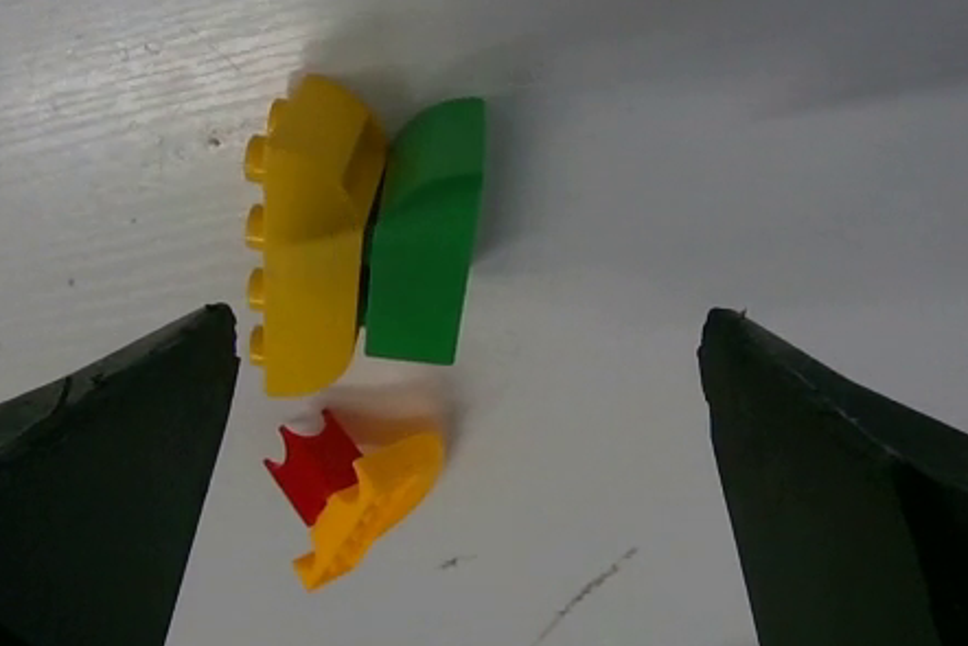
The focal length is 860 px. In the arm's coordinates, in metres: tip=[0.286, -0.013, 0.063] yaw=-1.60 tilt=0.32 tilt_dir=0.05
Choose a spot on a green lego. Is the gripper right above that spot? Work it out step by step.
Green lego: at (430, 198)
Going straight down, the gripper lands at: (471, 259)
Gap right in the picture ≈ -0.007 m
Gap up in the picture ≈ 0.013 m
Picture right, in the arm's axes = (cos(yaw), sin(yaw)) = (cos(-1.60), sin(-1.60)) = (-0.029, -1.000)
Picture up, in the arm's axes = (-sin(yaw), cos(yaw)) = (1.000, -0.029)
Move = gap right × picture right + gap up × picture up = -0.007 × (-0.029, -1.000) + 0.013 × (1.000, -0.029) = (0.013, 0.007) m
Target = tip + move = (0.286, -0.013) + (0.013, 0.007) = (0.299, -0.006) m
Distance to move = √(0.013² + 0.007²) = 0.015 m
Lined up (within 0.02 m)? 0.015 < 0.02, so yes
